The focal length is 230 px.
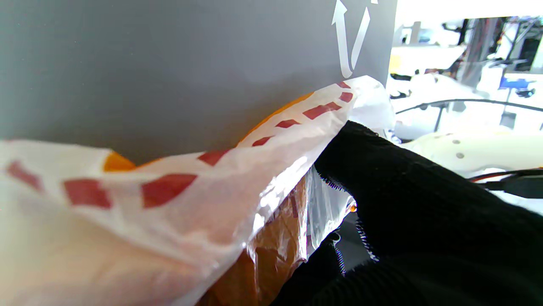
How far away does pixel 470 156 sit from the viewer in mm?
252
